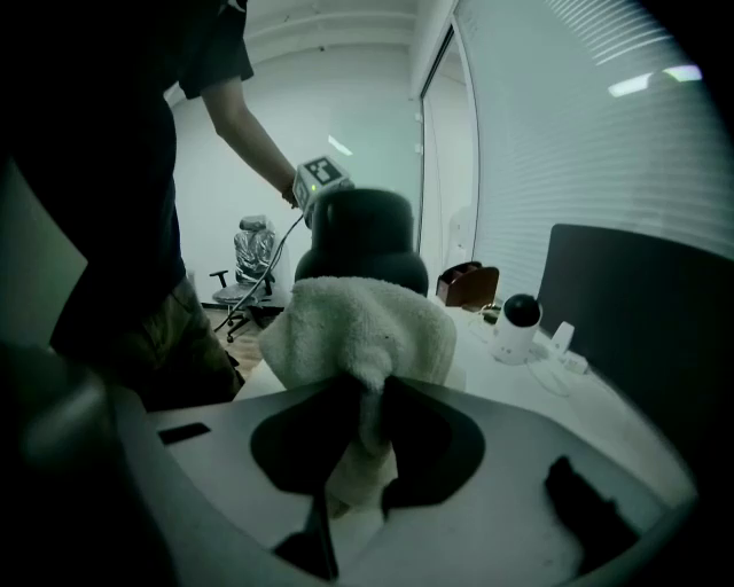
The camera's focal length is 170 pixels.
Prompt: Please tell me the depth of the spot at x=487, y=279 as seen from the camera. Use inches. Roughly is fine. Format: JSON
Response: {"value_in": 17}

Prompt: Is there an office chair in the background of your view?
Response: Yes, there is an office chair with armrests in the background.

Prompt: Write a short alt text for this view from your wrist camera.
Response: A fisheye view of a gripper at a white desk with a pale towel in front of it and a person standing at the left.

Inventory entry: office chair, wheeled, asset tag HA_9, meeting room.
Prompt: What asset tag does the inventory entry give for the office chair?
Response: The entry gives the asset tag as HA_9.

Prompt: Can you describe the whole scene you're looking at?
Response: You are looking over a white desk in a room with pale walls, with a light-coloured towel draped in front of a rounded black object. A person in a dark top stands on the left, reaching toward a device with a black-and-white marker on it. On the right are a white device with a round black top and a dark panel, and an office chair stands in the background.

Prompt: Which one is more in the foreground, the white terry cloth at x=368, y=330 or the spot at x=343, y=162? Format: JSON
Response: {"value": "white terry cloth at x=368, y=330"}

